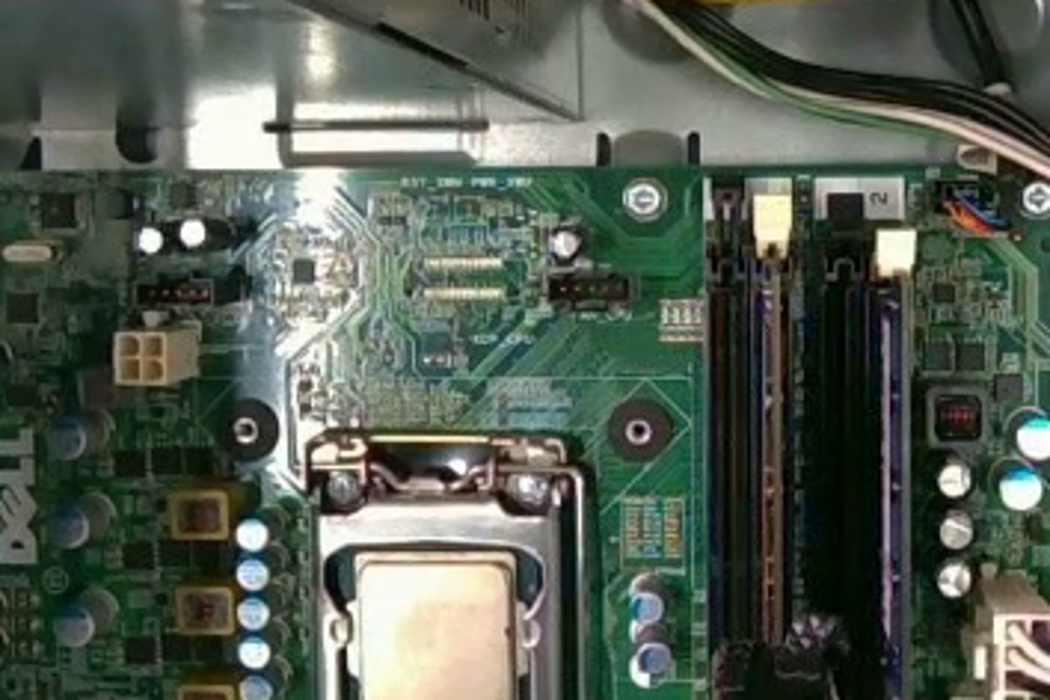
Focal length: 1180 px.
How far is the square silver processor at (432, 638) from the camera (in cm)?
22.1
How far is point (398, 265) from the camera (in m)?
0.222
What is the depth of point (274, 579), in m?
0.221
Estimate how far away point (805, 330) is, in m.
0.213
